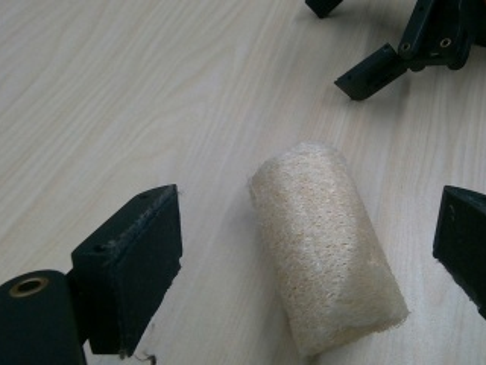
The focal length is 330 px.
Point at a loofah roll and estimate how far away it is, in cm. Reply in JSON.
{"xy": [325, 245], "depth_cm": 12.6}
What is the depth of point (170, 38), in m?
0.260
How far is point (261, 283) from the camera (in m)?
0.165
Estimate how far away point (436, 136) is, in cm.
21.7
